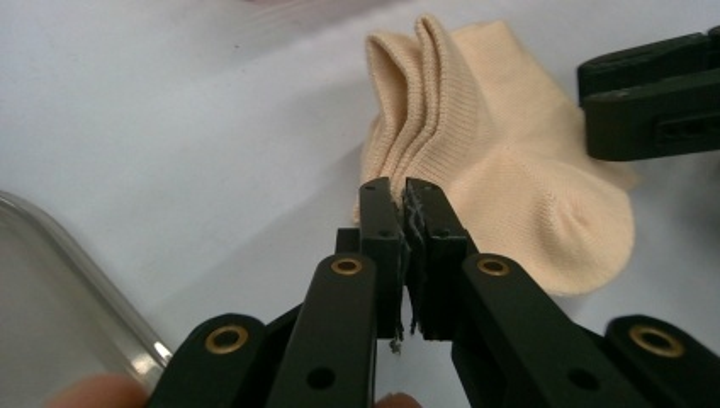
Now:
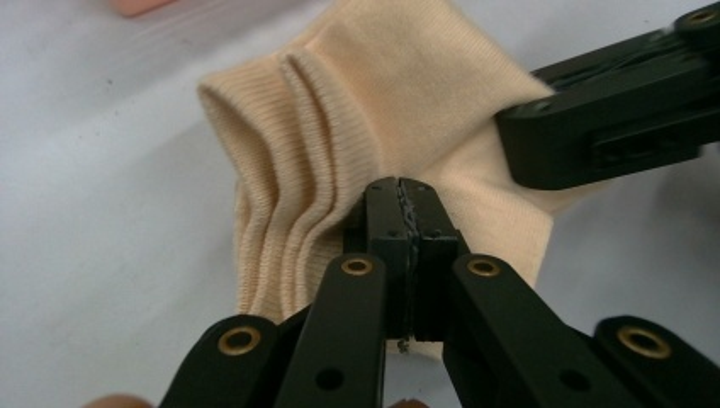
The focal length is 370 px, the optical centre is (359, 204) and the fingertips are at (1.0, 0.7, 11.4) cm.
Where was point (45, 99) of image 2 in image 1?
[185, 55]
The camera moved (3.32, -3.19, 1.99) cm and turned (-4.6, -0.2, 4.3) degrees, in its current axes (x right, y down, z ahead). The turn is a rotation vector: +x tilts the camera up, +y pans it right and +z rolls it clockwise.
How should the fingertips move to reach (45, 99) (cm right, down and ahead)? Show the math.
Same point in image 1: (185, 55)
Lens distortion: small
With the camera's turn undone = (185, 55) rotated by (4.6, 0.2, -4.3) degrees = (168, 34)
Shift in x = 168 - 45 = 123 px
Pixels from centre = 168 - 359 = -191 px
Depth = (focal length * move right - pixels from centre * move ahead) / shift = (370 * 3.32 - (-191) * 1.99) / 123 = (1228.4 - (-380.09)) / 123 = 1608.49 / 123 = 13.1 cm
Right of the camera ≈ -11.3 cm
Down from the camera ≈ -3.7 cm
Offset = (right, down, depth) - fingertips = (-11.3, -3.7, 13.1) - (1.0, 0.7, 11.4) = (-12.3, -4.4, 1.7) cm
Between the fingers? no
